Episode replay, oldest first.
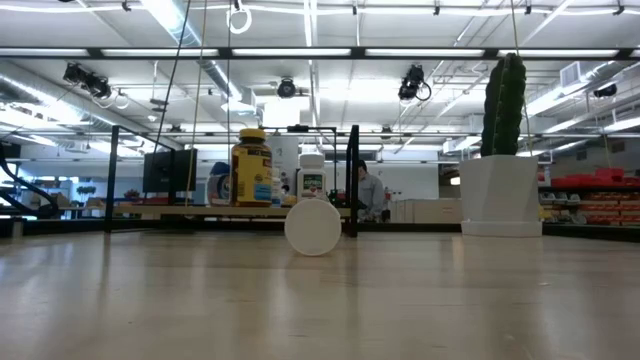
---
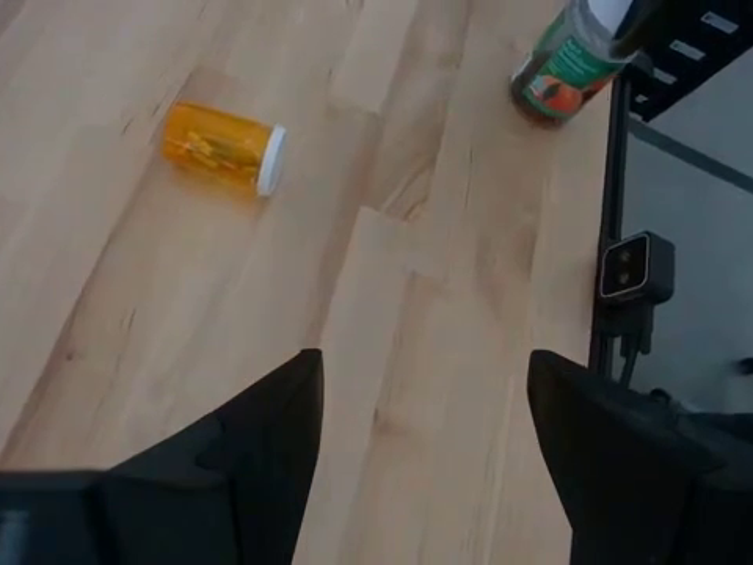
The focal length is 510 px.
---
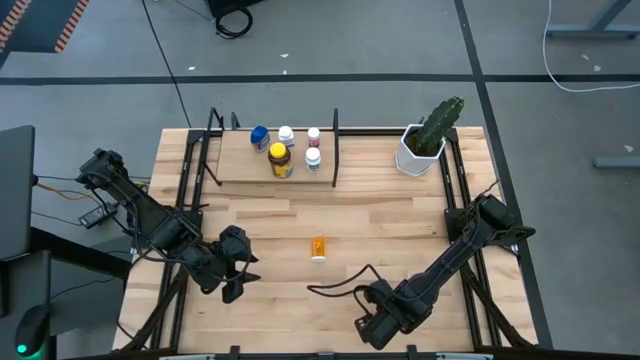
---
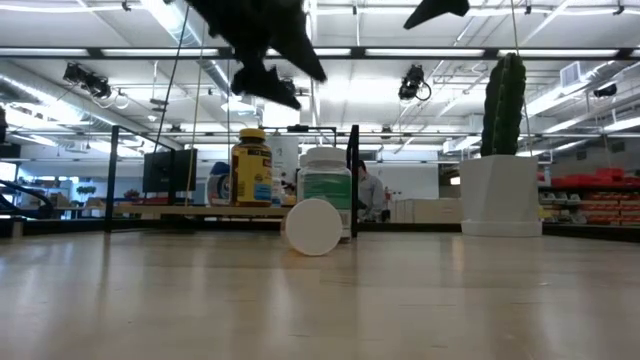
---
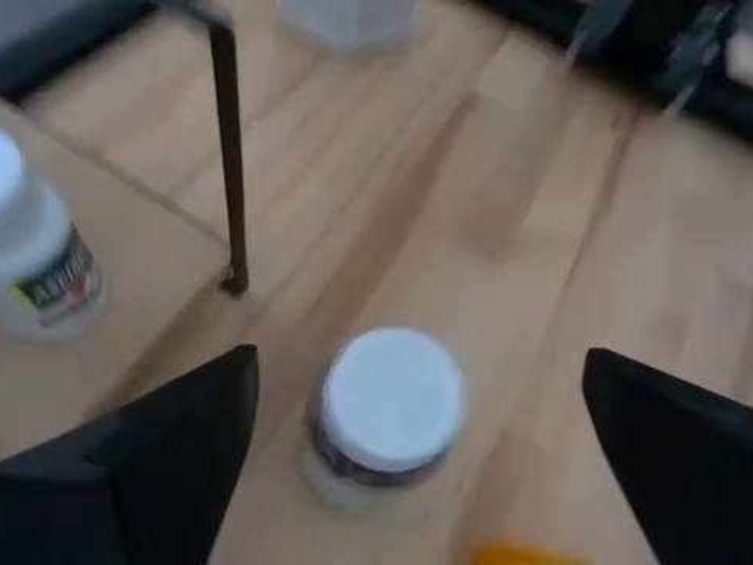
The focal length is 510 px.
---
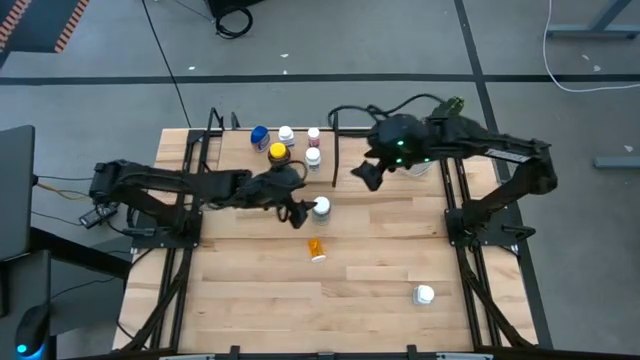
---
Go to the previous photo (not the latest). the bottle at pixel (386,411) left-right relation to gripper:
Left.
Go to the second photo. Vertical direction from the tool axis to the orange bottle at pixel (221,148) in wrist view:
Up.
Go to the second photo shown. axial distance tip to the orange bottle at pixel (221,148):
21.5 cm.
